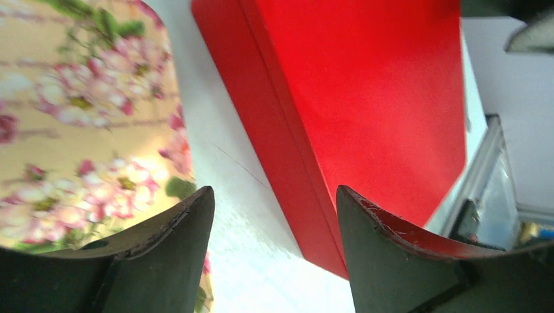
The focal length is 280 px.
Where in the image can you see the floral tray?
(79, 118)

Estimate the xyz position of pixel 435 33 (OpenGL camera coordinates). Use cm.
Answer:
(13.1, 10.4, -23.3)

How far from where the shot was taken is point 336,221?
0.192 meters

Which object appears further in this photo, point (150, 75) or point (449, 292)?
point (150, 75)

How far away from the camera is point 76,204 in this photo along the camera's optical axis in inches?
5.98

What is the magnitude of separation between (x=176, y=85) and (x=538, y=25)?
0.239m

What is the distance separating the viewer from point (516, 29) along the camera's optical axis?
0.458 meters

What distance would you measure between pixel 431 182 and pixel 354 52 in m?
0.152

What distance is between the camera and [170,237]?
0.288ft

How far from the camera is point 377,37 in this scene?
19.4cm

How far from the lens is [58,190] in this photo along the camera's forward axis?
0.147 m

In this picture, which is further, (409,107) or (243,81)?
(409,107)

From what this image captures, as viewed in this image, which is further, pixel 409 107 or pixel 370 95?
pixel 409 107

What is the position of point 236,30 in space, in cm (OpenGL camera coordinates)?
(-2.5, 7.3, -16.2)

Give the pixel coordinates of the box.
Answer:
(366,85)

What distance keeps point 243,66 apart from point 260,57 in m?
0.020

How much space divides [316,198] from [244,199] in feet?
0.196

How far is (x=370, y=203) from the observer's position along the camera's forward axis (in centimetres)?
11.4

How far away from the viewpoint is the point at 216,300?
0.211 meters
